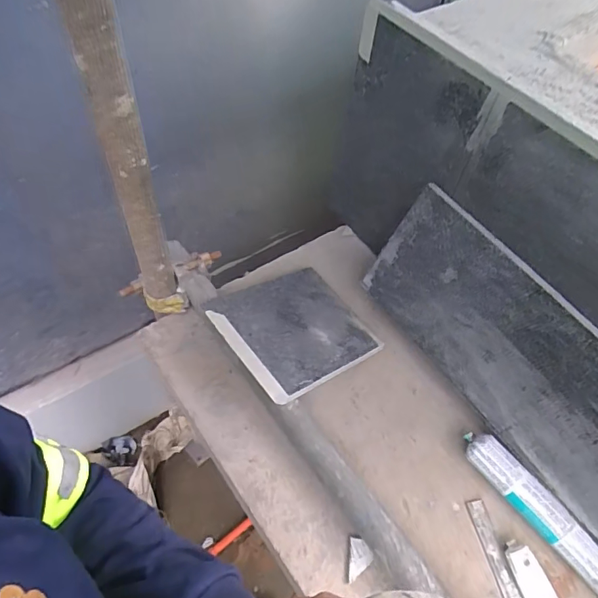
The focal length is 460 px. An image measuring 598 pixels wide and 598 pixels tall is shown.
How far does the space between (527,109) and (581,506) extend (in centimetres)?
51.0

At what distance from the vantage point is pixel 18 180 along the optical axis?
2.499 feet

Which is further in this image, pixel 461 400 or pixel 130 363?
pixel 130 363

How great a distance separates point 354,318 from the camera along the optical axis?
0.786 m

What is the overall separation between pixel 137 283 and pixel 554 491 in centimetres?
71.3

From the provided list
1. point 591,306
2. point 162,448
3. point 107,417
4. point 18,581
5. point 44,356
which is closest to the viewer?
point 18,581

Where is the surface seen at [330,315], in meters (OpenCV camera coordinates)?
(0.053, 0.029, 0.784)

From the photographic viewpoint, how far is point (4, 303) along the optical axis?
0.887m

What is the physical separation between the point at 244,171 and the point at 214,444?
0.746m

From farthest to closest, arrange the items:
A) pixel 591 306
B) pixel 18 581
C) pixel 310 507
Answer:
pixel 310 507, pixel 591 306, pixel 18 581

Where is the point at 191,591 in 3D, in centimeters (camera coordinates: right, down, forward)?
(-7.0, 18.9, 28.5)

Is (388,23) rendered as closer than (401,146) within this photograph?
Yes

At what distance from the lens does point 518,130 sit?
0.557m

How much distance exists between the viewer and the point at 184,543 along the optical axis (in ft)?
1.058

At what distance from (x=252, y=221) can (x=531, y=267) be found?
29.90 inches

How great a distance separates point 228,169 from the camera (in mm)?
1151

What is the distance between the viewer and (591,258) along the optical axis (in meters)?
0.546

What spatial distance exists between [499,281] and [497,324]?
0.200 ft

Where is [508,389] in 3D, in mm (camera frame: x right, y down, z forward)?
(294, 128, 645)

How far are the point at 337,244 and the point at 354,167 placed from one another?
14.9cm

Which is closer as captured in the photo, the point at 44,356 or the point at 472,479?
the point at 472,479

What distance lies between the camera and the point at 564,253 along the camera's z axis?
1.883 feet

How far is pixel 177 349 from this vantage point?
783mm
